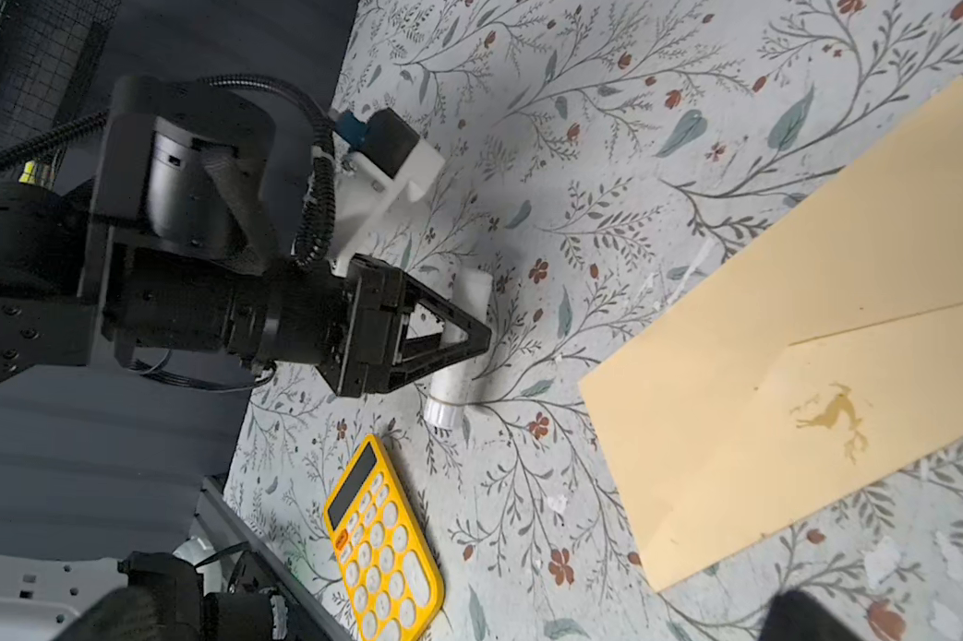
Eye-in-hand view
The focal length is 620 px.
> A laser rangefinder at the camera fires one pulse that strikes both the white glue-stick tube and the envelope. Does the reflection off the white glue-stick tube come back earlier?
no
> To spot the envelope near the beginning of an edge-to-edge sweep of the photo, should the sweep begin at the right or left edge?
right
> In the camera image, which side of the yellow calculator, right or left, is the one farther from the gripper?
left
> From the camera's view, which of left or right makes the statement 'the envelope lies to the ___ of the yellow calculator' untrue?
left
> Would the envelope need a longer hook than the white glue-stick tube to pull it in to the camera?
no
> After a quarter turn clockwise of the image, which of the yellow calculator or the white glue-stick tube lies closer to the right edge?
the white glue-stick tube
